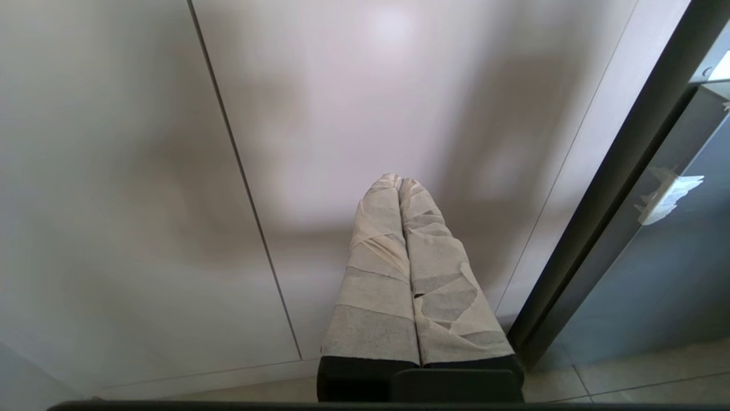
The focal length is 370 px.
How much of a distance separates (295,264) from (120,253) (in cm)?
25.1

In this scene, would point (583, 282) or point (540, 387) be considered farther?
point (540, 387)

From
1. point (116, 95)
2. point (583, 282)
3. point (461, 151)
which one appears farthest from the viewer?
point (583, 282)

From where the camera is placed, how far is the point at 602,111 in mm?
503

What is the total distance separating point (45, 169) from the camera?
0.42 m

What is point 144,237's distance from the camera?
514 mm

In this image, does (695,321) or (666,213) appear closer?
(666,213)

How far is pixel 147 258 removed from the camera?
1.789ft

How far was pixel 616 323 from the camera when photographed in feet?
2.68

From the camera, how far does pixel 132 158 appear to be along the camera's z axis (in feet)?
1.39

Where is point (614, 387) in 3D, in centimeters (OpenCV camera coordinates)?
(65.0, 46.1, 96.0)

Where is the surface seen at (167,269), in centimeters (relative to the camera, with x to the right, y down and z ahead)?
(-30.1, 9.0, 57.0)

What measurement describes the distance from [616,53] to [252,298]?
0.65m

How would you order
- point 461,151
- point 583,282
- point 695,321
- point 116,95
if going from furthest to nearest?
point 695,321, point 583,282, point 461,151, point 116,95

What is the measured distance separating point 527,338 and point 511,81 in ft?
2.39

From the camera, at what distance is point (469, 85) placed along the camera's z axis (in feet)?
1.43

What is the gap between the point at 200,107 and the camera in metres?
0.40

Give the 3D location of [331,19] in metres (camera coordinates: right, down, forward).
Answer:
(-0.032, -0.183, 0.357)

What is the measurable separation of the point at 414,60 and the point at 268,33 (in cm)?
15.3

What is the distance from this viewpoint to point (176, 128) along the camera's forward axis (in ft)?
1.34

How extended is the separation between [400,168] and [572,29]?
0.25m

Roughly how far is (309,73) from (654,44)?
41.3 cm

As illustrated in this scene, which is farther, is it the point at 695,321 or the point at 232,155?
the point at 695,321
